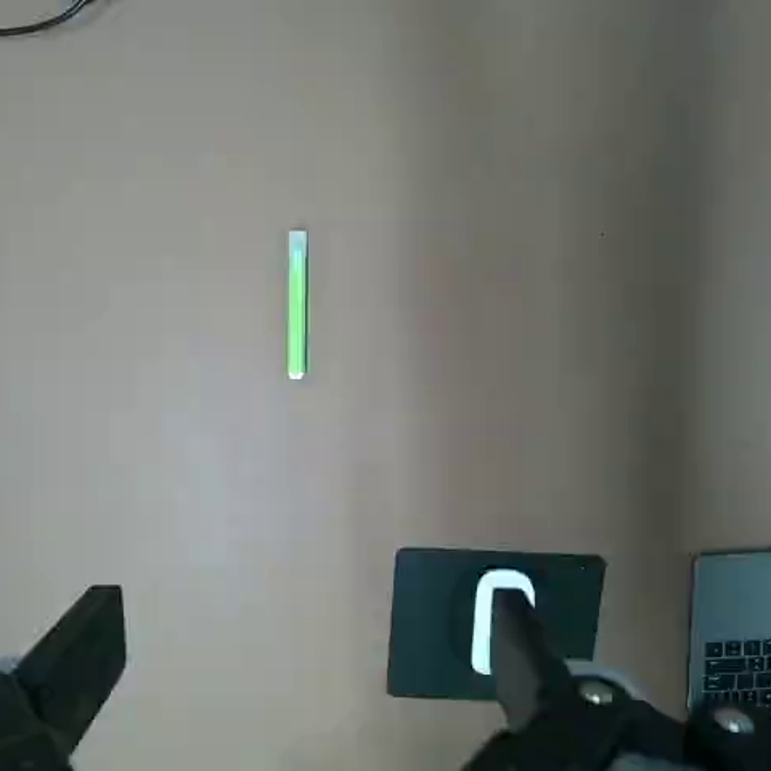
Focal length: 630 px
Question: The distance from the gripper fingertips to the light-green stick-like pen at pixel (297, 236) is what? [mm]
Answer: 447 mm.

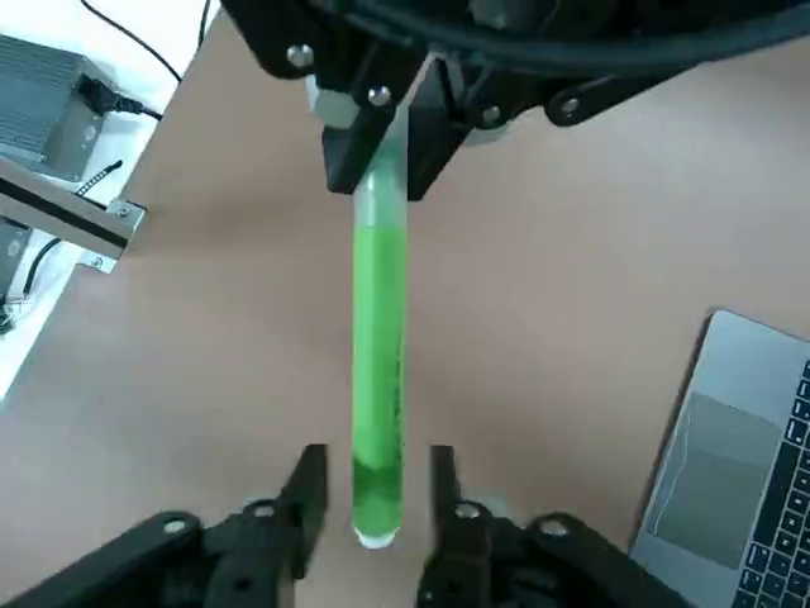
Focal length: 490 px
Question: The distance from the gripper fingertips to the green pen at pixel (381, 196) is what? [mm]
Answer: 86 mm.

